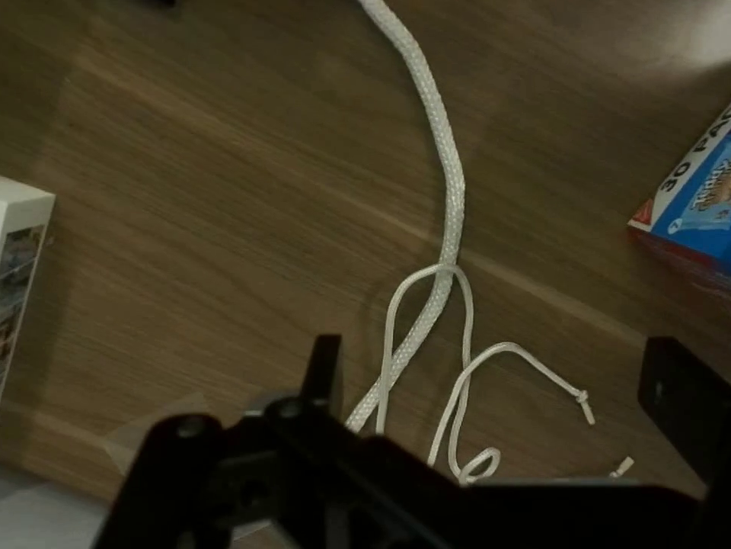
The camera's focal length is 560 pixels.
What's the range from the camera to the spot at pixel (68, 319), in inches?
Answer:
It's 17.3 inches away.
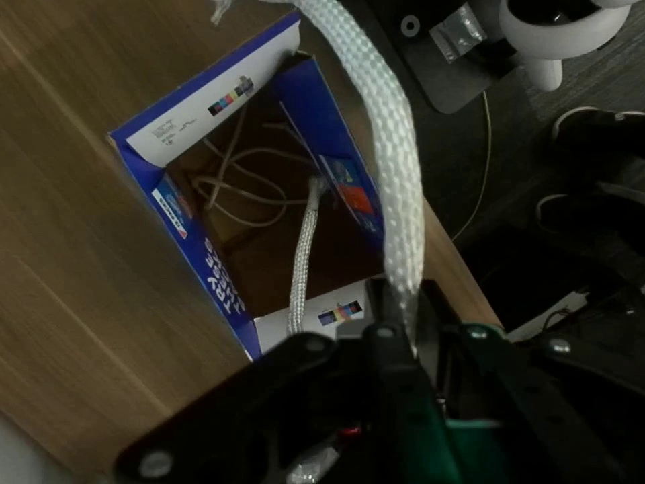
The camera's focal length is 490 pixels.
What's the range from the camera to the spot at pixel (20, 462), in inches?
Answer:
It's 24.9 inches away.
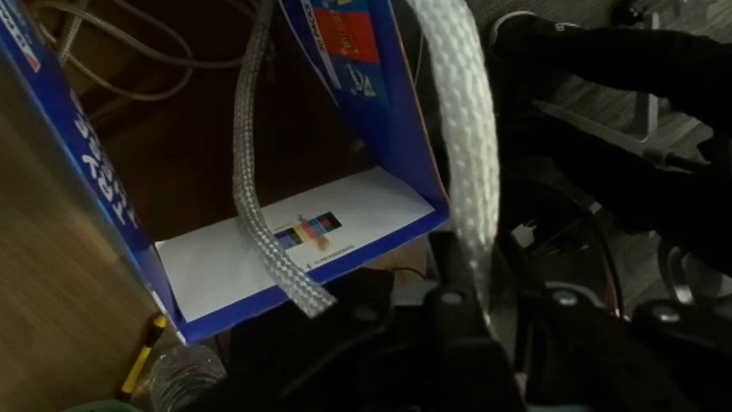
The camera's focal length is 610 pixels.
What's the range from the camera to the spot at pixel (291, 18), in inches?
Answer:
It's 13.8 inches away.
